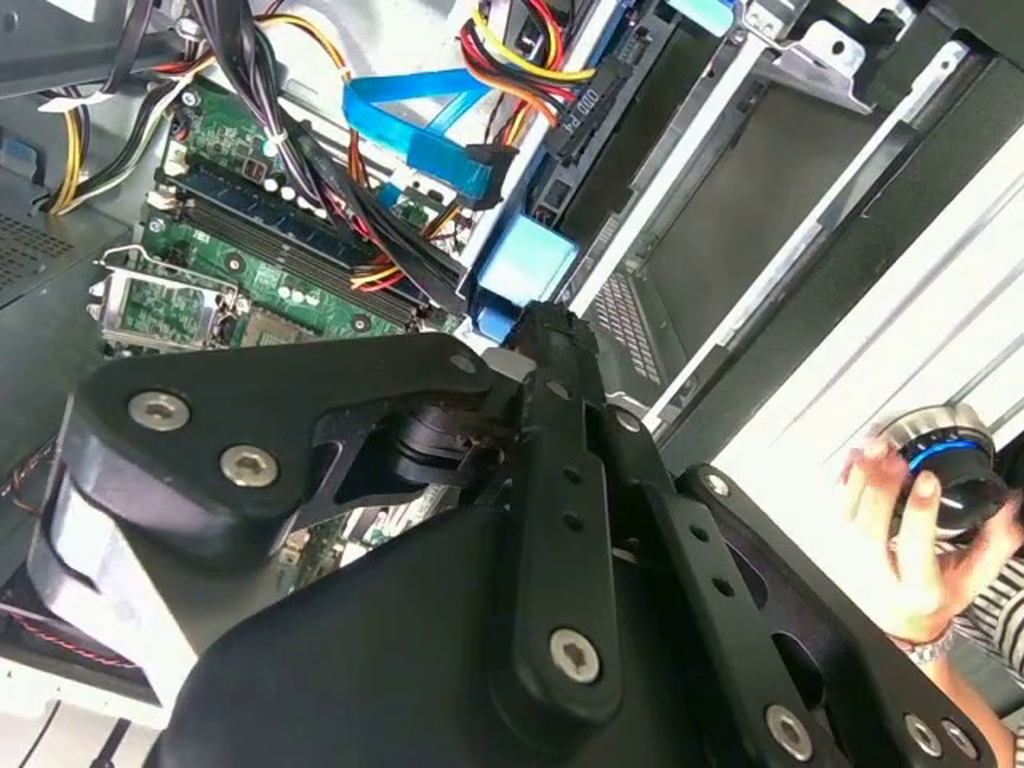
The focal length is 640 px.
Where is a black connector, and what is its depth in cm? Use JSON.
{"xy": [592, 104], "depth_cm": 17.2}
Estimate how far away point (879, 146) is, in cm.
16.6
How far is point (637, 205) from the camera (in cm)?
19.0
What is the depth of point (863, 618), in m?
0.095
